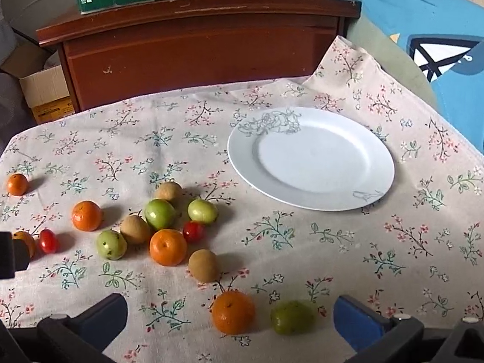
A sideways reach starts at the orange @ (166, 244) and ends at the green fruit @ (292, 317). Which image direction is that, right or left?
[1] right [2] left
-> 1
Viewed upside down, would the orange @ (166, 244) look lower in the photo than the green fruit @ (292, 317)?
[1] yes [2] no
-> 1
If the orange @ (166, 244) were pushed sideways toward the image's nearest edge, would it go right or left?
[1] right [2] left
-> 2
